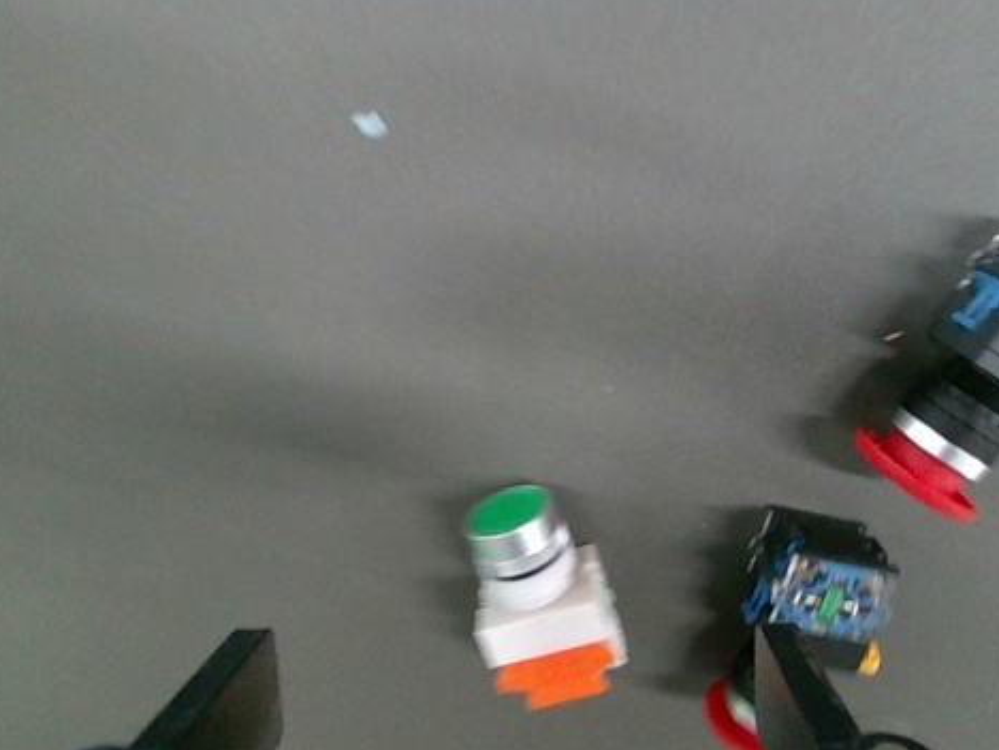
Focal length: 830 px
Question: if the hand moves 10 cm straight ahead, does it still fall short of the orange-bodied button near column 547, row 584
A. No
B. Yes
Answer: A

